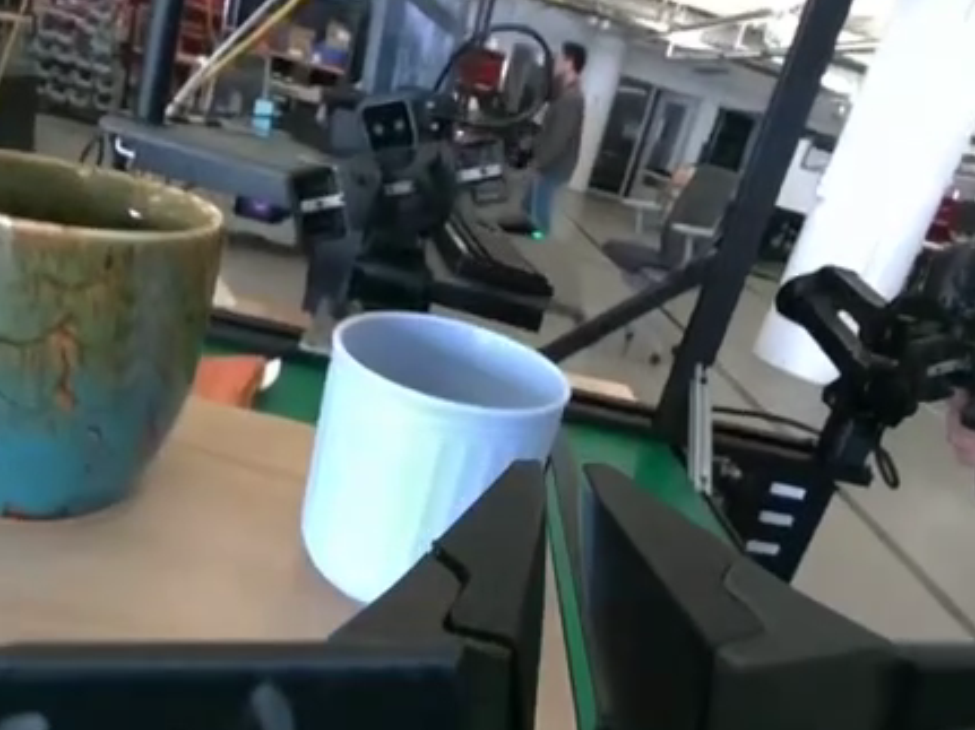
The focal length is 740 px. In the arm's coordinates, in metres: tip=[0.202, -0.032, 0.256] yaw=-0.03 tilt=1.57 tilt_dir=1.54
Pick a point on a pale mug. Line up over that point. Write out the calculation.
Pale mug: at (412, 459)
Spot straight below the gripper: below the picture
Gap right in the picture ~ -0.022 m
Gap up in the picture ~ 0.129 m
Picture right, in the arm's axes = (cos(yaw), sin(yaw)) = (cos(-0.03), sin(-0.03)) = (1.000, -0.030)
Picture up, in the arm's axes = (-sin(yaw), cos(yaw)) = (0.030, 1.000)
Move = gap right * picture right + gap up * picture up = -0.022 * (1.000, -0.030) + 0.129 * (0.030, 1.000) = (-0.018, 0.130) m
Target = tip + move = (0.202, -0.032) + (-0.018, 0.130) = (0.184, 0.098) m
Length of the move = sqrt((-0.018)**2 + 0.130**2) = 0.131 m
Lined up to begin with (within 0.02 m)? 0.131 >= 0.02, so no
